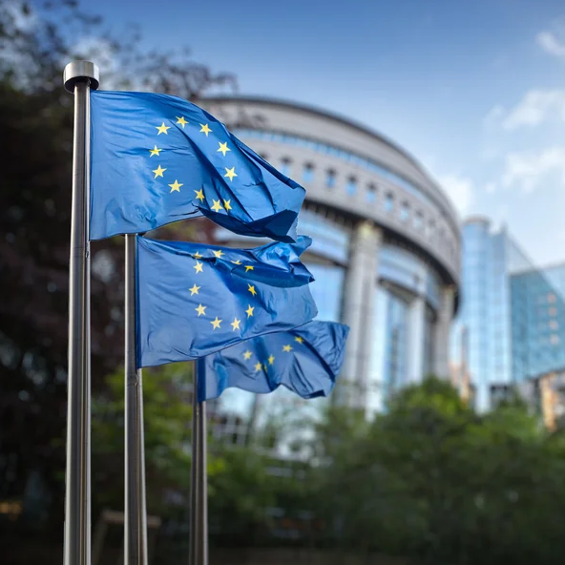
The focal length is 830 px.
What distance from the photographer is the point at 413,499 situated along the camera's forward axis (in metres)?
32.4

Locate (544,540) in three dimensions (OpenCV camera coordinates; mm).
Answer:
(10555, 10400, 33301)

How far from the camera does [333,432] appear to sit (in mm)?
37086

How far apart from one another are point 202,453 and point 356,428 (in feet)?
84.9

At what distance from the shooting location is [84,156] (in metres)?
8.85

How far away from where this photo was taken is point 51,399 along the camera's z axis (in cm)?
2462

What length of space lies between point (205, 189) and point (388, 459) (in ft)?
84.6

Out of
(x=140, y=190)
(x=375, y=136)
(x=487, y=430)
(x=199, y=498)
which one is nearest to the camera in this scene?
(x=140, y=190)

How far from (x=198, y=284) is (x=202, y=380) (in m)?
2.26

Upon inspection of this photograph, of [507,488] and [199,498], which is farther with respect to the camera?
[507,488]

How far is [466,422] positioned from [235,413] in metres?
22.7

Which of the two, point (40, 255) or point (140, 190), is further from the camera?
point (40, 255)

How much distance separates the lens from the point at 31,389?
24856 millimetres

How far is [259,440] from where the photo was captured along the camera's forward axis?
1485 inches

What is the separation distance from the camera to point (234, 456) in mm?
34554

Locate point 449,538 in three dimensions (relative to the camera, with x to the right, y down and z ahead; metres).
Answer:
(6.82, 10.43, 33.64)

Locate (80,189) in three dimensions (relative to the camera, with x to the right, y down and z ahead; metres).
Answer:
(-2.13, -0.98, 8.73)

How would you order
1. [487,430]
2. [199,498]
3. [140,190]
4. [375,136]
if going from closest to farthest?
1. [140,190]
2. [199,498]
3. [487,430]
4. [375,136]

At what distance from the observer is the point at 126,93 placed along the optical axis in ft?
31.6

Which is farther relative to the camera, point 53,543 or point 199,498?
point 53,543

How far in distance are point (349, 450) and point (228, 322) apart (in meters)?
26.1

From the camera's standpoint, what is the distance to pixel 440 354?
75367 mm

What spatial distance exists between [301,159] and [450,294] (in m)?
25.0
